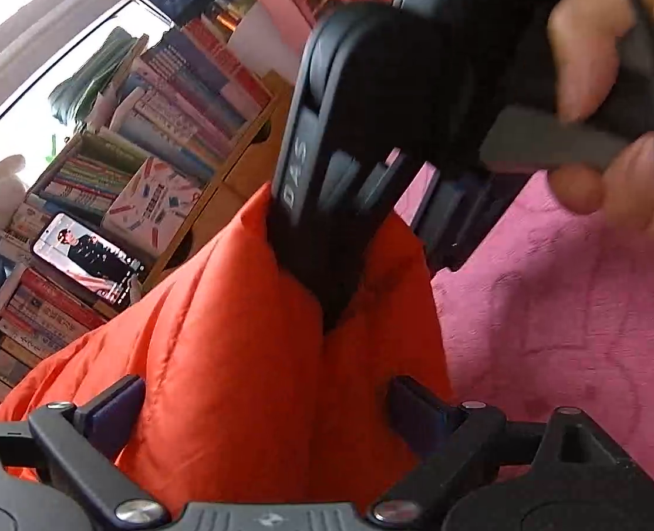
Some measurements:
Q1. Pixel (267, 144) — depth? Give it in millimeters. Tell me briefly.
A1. Seen from the camera, pixel (267, 144) lies at a depth of 645 mm.

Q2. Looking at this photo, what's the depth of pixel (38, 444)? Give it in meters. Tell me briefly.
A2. The camera is separated from pixel (38, 444) by 0.073 m.

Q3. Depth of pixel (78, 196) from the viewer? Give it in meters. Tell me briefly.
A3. The camera sees pixel (78, 196) at a depth of 0.541 m.

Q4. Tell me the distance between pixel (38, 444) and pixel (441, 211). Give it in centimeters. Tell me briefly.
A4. Measured in 3D, the distance from pixel (38, 444) to pixel (441, 211) is 15.6 cm.

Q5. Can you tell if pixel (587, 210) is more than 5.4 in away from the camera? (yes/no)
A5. No.

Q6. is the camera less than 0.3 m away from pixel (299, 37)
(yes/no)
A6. No.

